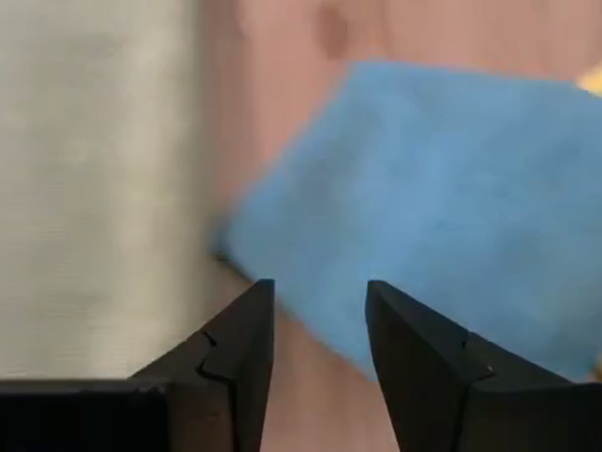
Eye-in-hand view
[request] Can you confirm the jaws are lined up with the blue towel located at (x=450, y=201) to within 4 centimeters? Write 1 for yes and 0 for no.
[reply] 0
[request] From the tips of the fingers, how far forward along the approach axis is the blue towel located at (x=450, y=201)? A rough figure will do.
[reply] The fingertips would draw level with the blue towel located at (x=450, y=201) after a forward move of 7 centimeters.
